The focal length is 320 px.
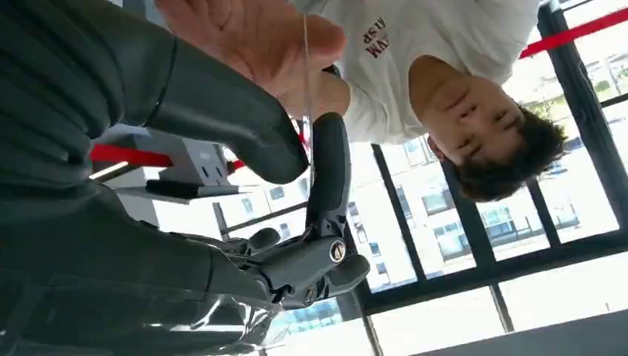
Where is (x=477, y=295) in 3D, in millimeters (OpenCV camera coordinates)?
(1483, 1050, 2901)

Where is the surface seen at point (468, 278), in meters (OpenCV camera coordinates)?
(1.386, 0.884, 2.872)

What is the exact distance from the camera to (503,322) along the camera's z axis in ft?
9.27

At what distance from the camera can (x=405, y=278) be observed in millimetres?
3044

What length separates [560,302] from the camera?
2.73 meters

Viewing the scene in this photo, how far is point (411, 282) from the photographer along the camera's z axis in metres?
3.03

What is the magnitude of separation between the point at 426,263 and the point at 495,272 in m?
0.57

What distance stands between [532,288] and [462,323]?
0.69 m

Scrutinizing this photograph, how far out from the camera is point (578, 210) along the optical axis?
102.79 inches

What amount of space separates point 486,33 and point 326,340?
10.675ft

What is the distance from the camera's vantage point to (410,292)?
3011 mm

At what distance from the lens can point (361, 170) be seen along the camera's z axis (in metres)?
3.19

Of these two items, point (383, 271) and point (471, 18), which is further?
point (383, 271)

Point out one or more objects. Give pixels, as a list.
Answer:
- card [306,66]

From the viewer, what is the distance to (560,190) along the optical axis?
8.681 feet

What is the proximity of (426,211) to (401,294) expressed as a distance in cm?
81.9

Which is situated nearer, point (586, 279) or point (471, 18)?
point (471, 18)
